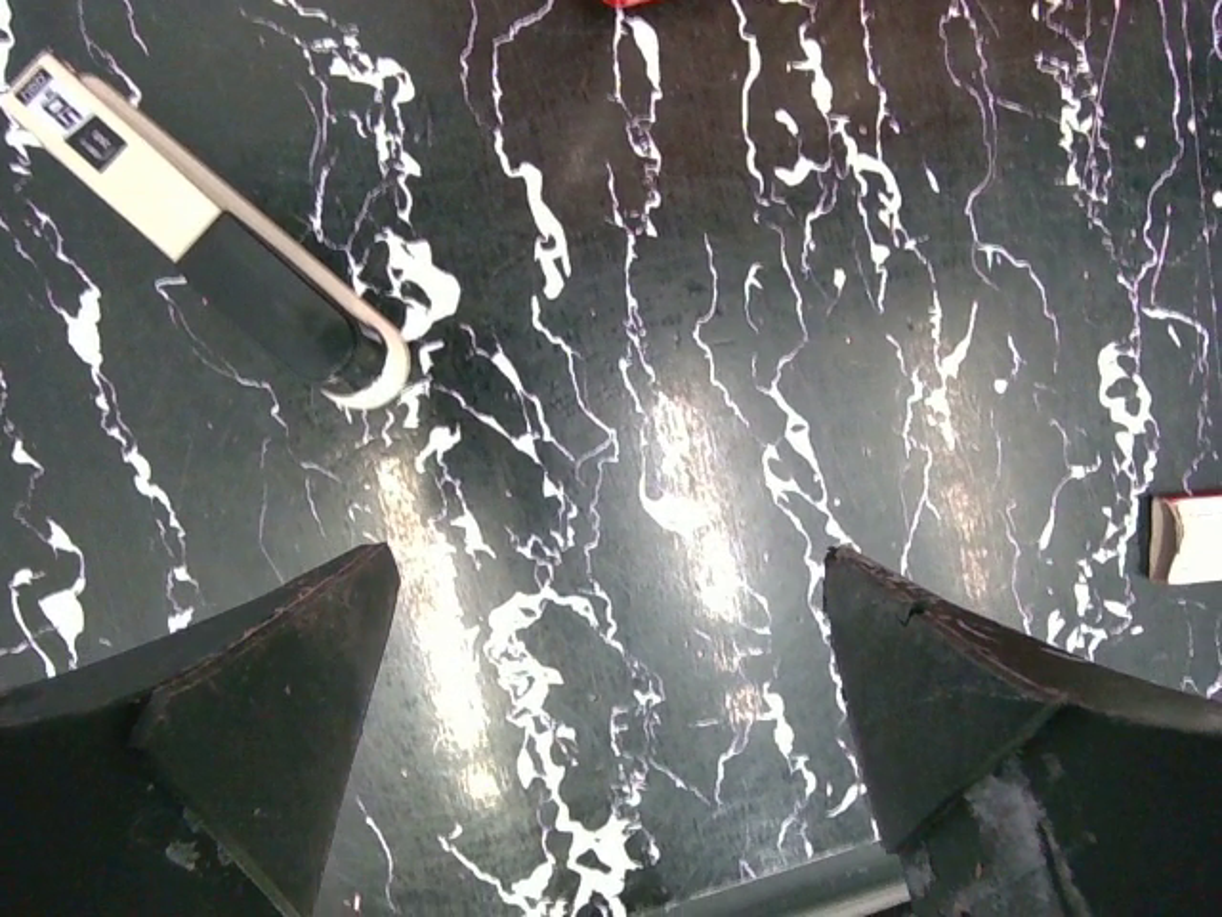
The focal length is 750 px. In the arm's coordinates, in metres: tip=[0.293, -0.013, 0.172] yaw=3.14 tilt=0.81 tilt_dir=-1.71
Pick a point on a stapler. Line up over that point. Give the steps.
Stapler: pixel (256, 276)
Going straight down, the gripper lands at: (552, 485)
Offset right in the picture ≈ -0.097 m
Offset up in the picture ≈ 0.072 m
Picture right, in the arm's axes = (cos(yaw), sin(yaw)) = (cos(3.14), sin(3.14)) = (-1.000, 0.002)
Picture up, in the arm's axes = (-sin(yaw), cos(yaw)) = (-0.002, -1.000)
Move = offset right · picture right + offset up · picture up = -0.097 · (-1.000, 0.002) + 0.072 · (-0.002, -1.000) = (0.097, -0.072) m
Target = tip + move = (0.293, -0.013) + (0.097, -0.072) = (0.390, -0.085) m
Length of the move = √(0.097² + (-0.072)²) = 0.121 m
Already lined up (within 0.02 m)? 0.121 ≥ 0.02, so no
